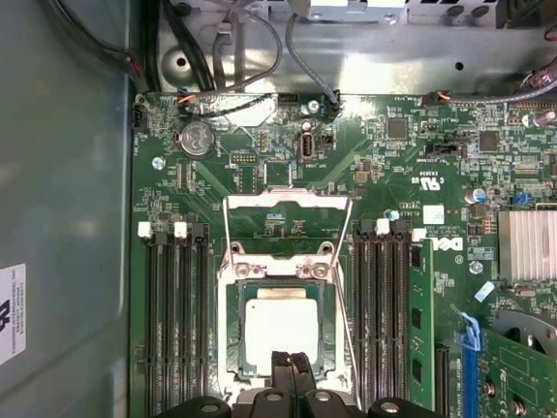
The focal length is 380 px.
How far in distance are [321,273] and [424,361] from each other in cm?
7.3

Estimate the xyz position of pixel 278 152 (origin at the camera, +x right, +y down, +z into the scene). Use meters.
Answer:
(0.000, -0.034, 0.236)

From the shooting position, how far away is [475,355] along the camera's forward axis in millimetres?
225

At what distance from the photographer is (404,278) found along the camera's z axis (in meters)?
0.231

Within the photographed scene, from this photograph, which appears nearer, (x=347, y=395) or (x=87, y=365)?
(x=347, y=395)

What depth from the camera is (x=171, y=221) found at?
9.09 inches

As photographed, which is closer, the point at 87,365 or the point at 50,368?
the point at 50,368

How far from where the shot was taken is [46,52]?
0.461 ft

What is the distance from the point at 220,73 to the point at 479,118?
0.168 meters

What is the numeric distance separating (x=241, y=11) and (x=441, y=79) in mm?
139

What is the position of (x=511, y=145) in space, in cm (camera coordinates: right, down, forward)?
(14.7, -4.0, 24.3)

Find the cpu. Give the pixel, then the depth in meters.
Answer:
(283,325), 0.223 meters

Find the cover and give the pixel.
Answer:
[288,201]

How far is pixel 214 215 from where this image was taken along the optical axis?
9.14 inches

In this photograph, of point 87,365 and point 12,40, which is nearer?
point 12,40

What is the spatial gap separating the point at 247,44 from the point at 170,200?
115mm

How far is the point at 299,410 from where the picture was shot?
0.113 metres

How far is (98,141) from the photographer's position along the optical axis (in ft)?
0.624

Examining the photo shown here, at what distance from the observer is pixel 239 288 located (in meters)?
0.226
